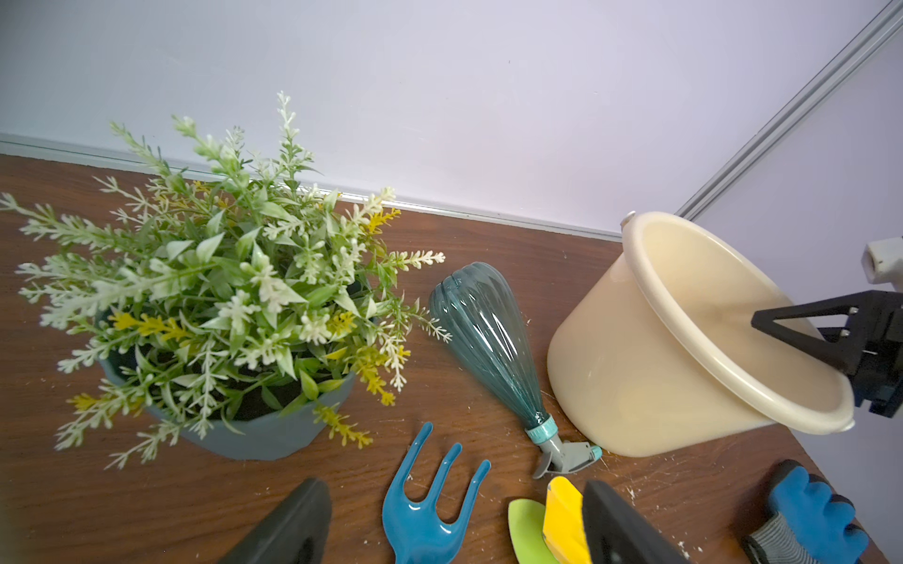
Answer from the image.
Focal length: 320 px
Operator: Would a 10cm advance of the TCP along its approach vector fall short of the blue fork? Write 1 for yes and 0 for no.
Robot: 0
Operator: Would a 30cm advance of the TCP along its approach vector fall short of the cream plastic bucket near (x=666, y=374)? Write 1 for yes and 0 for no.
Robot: 0
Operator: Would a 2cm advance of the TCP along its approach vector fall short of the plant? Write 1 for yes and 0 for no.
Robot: 1
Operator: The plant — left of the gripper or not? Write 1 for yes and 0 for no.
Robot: 1
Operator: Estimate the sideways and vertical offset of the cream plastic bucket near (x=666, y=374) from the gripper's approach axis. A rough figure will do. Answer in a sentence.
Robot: The in-plane displacement from the gripper axis to the cream plastic bucket near (x=666, y=374) amounts to 17cm right and 7cm down.
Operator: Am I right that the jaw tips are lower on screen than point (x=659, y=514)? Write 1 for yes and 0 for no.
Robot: 0.
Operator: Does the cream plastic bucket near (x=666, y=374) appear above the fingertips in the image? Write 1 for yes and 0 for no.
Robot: 1.
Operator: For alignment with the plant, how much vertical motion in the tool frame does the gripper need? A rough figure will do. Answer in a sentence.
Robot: In the gripper frame, the vertical correction needed to align with the plant is 4cm up.
